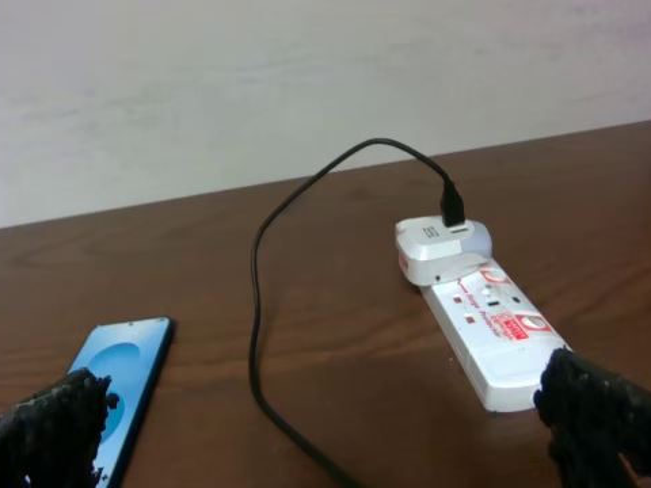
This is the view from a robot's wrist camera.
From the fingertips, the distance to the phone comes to 11 inches.
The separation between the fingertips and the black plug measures 11 inches.
